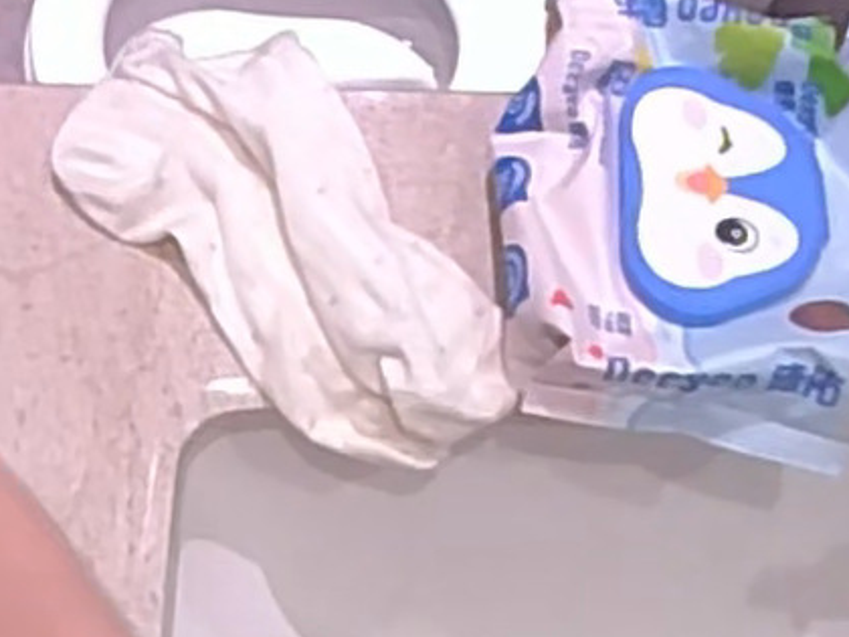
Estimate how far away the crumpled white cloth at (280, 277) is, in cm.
52.8
